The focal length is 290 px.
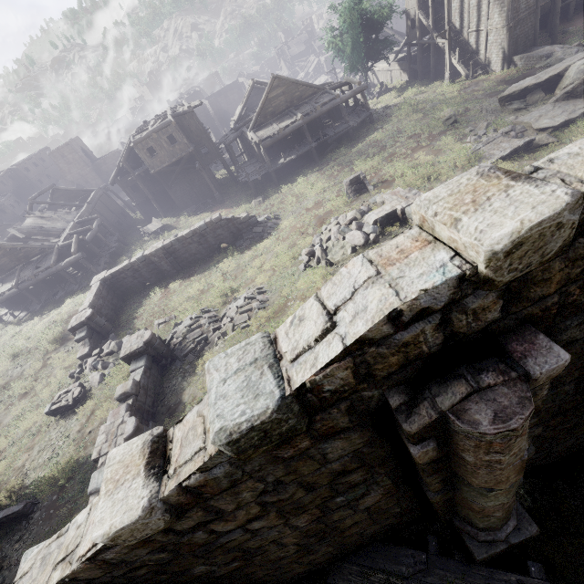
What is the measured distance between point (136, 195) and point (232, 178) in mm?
12070

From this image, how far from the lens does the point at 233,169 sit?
42344mm

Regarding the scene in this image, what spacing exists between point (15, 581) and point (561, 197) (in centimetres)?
627

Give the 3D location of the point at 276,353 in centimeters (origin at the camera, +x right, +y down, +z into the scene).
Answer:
(-12, 50, 239)

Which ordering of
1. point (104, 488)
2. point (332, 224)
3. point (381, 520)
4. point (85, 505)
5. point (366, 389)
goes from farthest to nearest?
1. point (332, 224)
2. point (85, 505)
3. point (381, 520)
4. point (104, 488)
5. point (366, 389)

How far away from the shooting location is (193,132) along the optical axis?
3167 centimetres

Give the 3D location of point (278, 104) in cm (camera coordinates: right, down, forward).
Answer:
(-128, -1816, 2828)

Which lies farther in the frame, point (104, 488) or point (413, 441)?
point (104, 488)

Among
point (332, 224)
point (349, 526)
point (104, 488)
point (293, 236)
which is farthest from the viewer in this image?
point (293, 236)

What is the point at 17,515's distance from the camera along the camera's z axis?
1062cm

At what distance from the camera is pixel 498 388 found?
2186 mm

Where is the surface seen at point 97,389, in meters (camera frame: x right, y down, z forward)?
(-10.15, 5.06, 15.21)

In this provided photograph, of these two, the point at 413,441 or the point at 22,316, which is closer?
the point at 413,441

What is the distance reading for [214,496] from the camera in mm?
2680

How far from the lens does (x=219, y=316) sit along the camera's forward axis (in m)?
16.1

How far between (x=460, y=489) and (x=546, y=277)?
8.66 feet

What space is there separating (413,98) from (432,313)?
34.4 meters

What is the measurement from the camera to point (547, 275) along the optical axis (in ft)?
6.79

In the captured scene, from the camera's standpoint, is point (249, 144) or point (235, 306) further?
point (249, 144)

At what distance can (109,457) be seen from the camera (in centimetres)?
288

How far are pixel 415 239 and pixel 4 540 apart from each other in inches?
656

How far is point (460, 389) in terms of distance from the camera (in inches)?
86.7

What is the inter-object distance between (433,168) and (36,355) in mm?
28219
